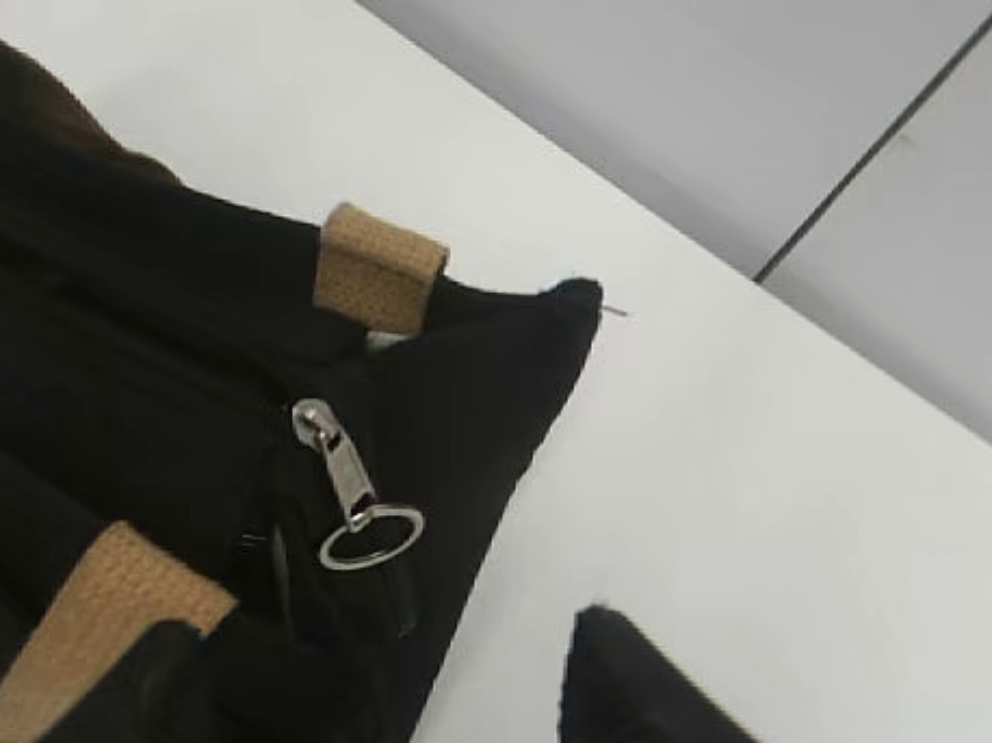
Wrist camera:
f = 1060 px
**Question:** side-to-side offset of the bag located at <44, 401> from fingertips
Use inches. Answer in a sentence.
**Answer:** The horizontal offset in the image from the tool tip to the bag located at <44, 401> is 2.5 inches left.

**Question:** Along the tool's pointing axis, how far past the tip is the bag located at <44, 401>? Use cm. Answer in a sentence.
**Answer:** Along where the gripper points, the separation between its tips and the bag located at <44, 401> is 8.9 centimeters.

